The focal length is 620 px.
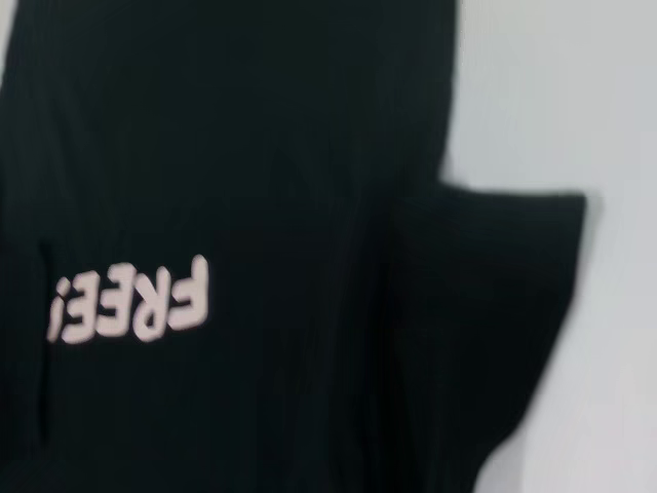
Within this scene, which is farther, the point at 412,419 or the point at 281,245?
the point at 281,245

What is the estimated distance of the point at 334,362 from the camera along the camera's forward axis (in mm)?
343

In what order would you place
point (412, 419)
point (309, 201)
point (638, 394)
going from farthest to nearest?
point (309, 201) > point (412, 419) > point (638, 394)

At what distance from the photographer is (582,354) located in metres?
0.275

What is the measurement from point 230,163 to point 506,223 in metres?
0.203

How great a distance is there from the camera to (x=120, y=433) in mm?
419

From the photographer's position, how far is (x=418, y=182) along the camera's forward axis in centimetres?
34.4

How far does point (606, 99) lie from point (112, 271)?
0.353 m

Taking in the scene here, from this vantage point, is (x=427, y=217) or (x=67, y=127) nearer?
(x=427, y=217)

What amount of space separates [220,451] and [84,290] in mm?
190

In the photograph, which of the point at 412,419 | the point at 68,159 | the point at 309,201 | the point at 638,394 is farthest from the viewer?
the point at 68,159

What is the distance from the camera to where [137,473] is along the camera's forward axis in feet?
1.315

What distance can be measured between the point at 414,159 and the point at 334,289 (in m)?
0.086

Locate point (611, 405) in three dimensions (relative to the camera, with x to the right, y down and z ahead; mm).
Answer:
(116, 66, 264)

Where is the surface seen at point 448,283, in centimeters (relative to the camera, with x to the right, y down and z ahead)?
(5.8, 1.8, 31.7)

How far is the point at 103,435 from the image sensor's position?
427 mm

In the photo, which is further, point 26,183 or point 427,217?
point 26,183

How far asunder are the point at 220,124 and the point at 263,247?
110 mm

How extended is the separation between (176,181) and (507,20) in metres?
0.251

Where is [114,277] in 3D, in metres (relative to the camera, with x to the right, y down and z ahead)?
(-0.164, 0.022, 0.466)

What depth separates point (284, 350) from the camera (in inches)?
14.30

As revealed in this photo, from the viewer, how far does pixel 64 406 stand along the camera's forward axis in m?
0.457

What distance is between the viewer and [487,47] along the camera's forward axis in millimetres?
346
